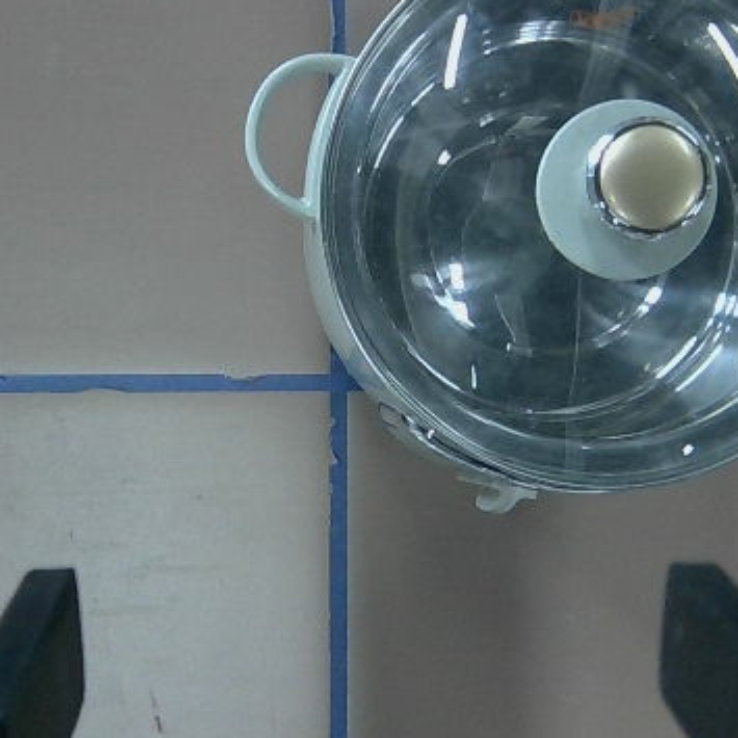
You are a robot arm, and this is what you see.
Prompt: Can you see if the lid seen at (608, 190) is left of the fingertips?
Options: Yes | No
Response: No

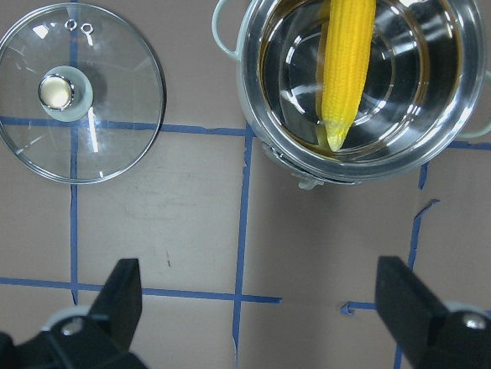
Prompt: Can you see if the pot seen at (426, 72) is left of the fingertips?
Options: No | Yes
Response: No

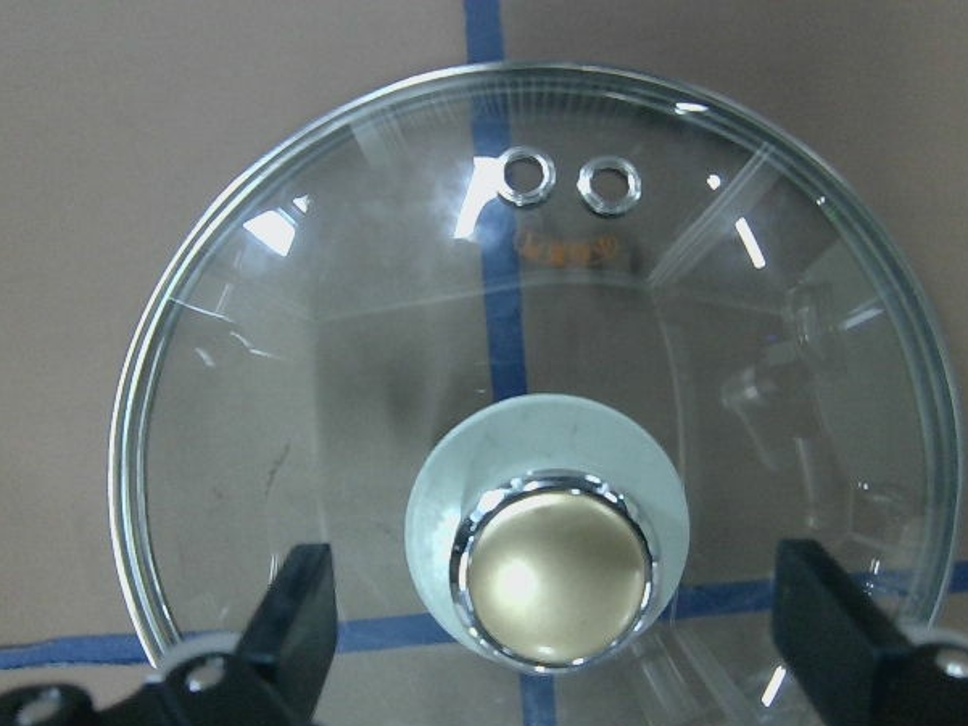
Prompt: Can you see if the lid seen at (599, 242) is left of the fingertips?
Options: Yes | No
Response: No

